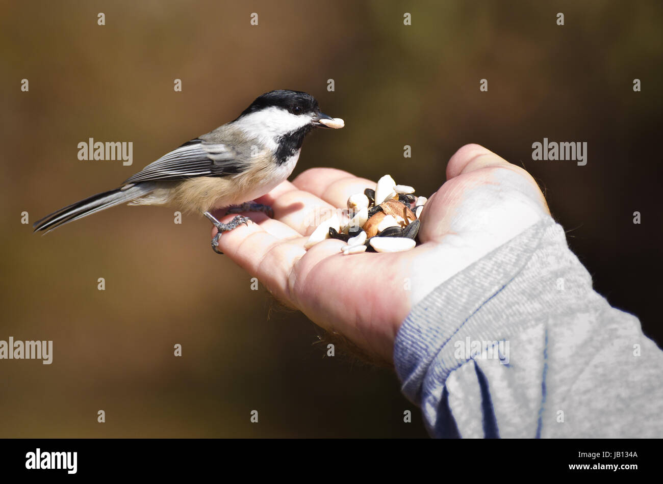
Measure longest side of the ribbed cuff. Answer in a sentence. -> The longest side of the ribbed cuff is approximately 8 cm.
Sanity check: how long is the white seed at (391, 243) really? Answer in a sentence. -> From one end to the other, the white seed at (391, 243) is roughly 2 cm.
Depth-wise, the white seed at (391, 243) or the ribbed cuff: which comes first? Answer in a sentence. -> Weighing the white seed at (391, 243) against the ribbed cuff for camera distance, the nearer is the ribbed cuff.
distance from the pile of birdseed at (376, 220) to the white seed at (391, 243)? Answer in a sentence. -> The pile of birdseed at (376, 220) and the white seed at (391, 243) are 3 cm apart.
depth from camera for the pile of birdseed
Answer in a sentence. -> In this image, the depth of the pile of birdseed is roughly 34 cm.
